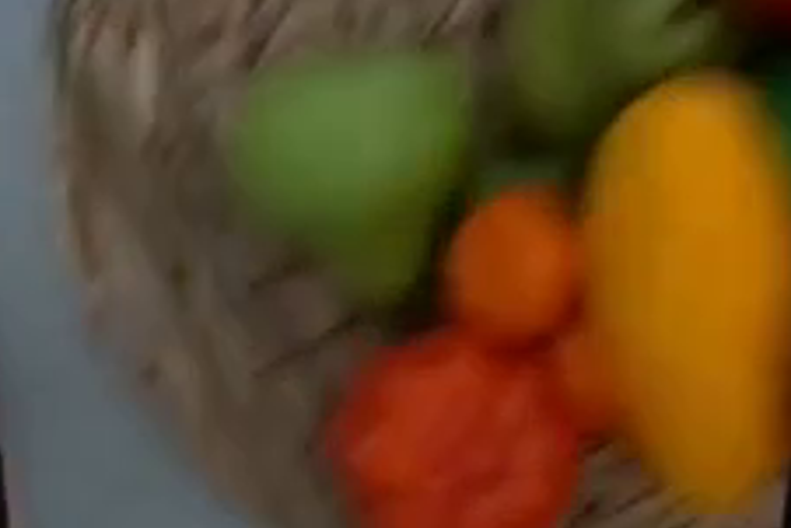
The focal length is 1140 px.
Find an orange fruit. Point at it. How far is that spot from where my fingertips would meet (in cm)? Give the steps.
Where the fingertips would meet: at (417, 512), depth: about 11.0 cm
Orange fruit: at (509, 257), depth: about 32.7 cm
Ahead = object depth - fingertip depth = 32.7 - 11.0 = 21.7 cm
Right of the fingertips: about 4.7 cm
Down from the fingertips: about -3.6 cm
Total distance = sqrt(ahead^2 + right^2 + down^2) = sqrt(21.7^2 + 4.7^2 + (-3.6)^2) = 22.5 cm
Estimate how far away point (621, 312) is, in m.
0.300
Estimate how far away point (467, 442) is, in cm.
33.6
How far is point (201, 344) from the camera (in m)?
0.391
